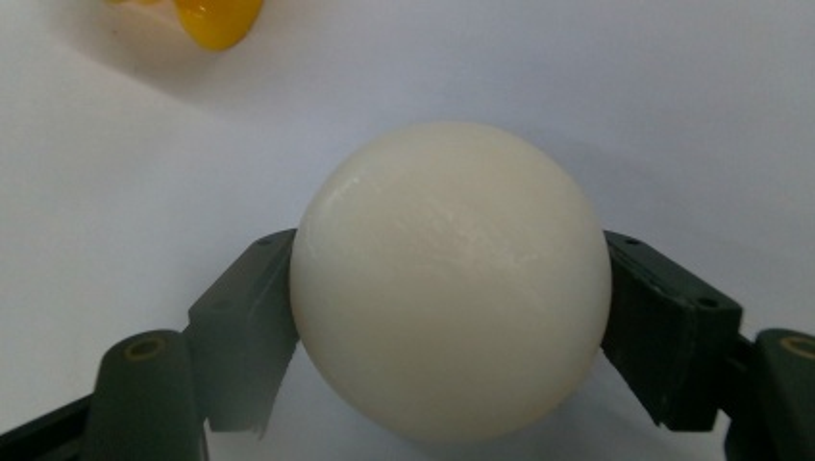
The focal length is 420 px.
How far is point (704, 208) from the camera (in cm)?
12.8
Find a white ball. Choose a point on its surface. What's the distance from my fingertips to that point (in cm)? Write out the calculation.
Where the fingertips would meet: pixel (439, 254), depth ≈ 11.2 cm
White ball: pixel (450, 273), depth ≈ 7.1 cm
Ahead = object depth - fingertip depth = 7.1 - 11.2 = -4.1 cm
Right of the fingertips ≈ -0.1 cm
Down from the fingertips ≈ 0.1 cm
Total distance = sqrt(ahead^2 + right^2 + down^2) = sqrt((-4.1)^2 + (-0.1)^2 + 0.1^2) = 4.1 cm
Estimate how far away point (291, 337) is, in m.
0.09
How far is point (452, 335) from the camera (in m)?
0.07
